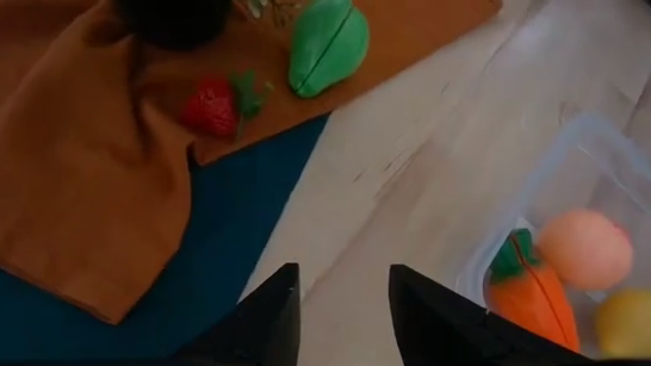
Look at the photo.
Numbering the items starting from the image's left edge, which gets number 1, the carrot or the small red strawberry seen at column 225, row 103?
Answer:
the small red strawberry
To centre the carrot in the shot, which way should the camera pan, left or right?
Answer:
right
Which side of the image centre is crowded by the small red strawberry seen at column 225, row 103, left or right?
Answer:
left
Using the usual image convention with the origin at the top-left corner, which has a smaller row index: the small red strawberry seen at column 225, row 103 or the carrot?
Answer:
the small red strawberry
